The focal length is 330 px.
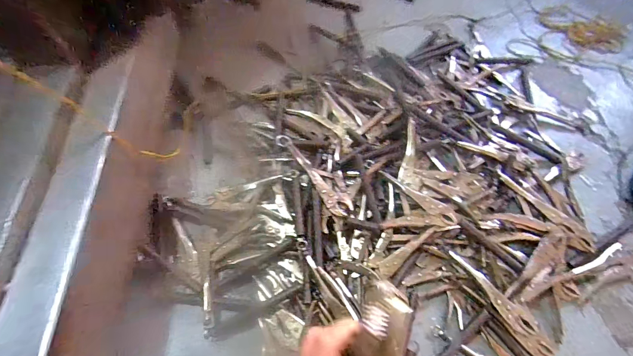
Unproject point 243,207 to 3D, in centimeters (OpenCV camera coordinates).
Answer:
(-16.9, 6.9, 77.7)

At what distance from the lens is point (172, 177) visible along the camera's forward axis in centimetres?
88.7

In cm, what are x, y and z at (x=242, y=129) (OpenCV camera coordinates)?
(-20.4, -13.3, 92.4)

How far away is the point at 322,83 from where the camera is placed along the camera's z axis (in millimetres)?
951

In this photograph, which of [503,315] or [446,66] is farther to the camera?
[446,66]

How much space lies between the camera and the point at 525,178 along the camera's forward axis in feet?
2.658

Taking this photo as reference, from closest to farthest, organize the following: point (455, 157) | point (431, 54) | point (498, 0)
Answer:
point (455, 157) < point (431, 54) < point (498, 0)

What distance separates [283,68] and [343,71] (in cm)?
18.8

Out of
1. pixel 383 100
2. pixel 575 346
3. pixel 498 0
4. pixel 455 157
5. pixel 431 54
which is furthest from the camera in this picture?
pixel 498 0

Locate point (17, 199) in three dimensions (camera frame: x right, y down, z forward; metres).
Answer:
(-0.468, 0.033, 0.522)

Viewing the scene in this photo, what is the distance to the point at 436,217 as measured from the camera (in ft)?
2.390

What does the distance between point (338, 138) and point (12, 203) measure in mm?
657

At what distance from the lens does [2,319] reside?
17.90 inches

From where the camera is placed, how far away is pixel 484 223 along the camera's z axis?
2.511ft

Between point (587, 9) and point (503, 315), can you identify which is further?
point (587, 9)

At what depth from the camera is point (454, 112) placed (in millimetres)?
934

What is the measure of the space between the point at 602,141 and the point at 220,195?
1054mm

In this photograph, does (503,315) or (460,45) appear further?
(460,45)

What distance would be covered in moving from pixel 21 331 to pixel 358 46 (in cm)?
104.8

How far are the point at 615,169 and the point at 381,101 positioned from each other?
648 millimetres

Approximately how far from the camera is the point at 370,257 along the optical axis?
29.09 inches

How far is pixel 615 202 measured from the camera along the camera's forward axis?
82.8 centimetres

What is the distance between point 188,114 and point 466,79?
2.729 ft
